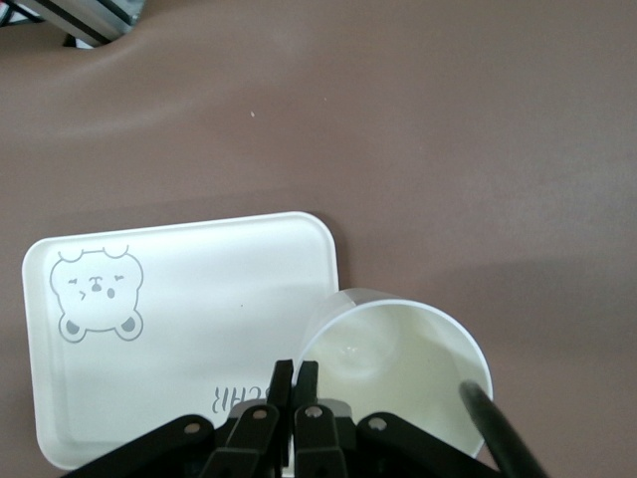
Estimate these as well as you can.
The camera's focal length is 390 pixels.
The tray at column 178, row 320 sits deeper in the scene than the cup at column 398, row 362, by 132 millimeters.
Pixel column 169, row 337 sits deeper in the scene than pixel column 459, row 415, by 184 millimeters.
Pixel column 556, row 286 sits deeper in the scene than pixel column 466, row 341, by 129 millimeters.
